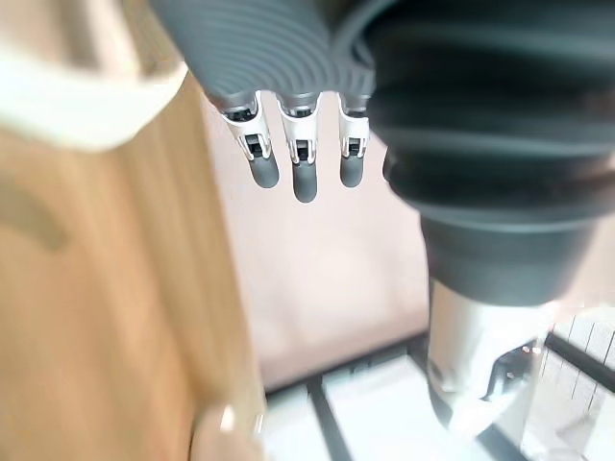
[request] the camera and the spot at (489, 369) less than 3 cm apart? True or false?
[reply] false
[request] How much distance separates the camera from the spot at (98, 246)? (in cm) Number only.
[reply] 17
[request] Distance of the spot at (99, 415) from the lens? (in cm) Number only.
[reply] 14
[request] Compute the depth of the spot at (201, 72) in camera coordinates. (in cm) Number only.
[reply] 7
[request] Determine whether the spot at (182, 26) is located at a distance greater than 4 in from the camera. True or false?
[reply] false
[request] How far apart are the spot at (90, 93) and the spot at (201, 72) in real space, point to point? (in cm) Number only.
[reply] 15
